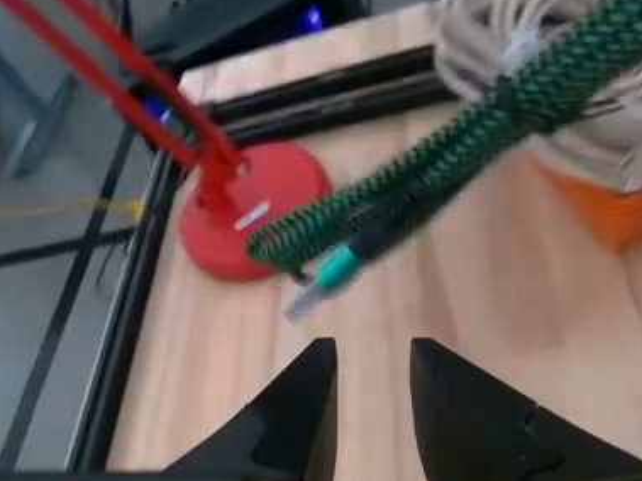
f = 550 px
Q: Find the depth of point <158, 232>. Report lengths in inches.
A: 21in
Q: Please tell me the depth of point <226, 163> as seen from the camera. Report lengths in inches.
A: 18in
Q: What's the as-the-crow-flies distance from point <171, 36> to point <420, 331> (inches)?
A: 41in
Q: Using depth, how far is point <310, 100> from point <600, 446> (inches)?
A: 22in
